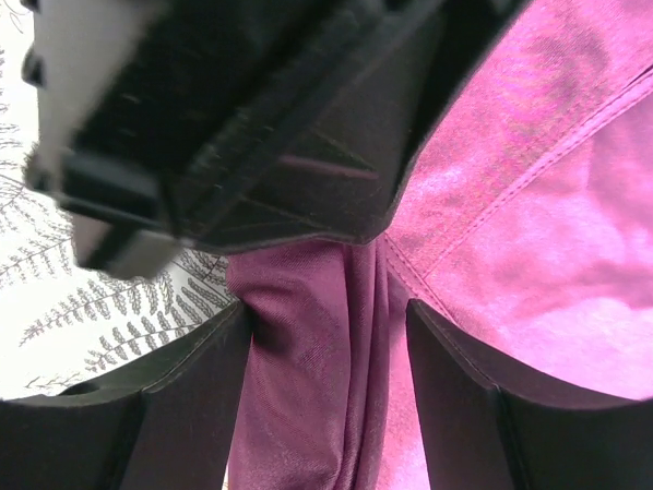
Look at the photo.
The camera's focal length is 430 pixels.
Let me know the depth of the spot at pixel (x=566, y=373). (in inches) 7.4 in
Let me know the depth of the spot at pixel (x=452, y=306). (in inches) 6.7 in
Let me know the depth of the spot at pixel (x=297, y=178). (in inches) 3.5 in
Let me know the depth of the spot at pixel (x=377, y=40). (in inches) 2.0 in
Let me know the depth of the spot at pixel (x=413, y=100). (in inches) 3.4 in
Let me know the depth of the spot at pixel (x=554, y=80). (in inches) 6.1 in
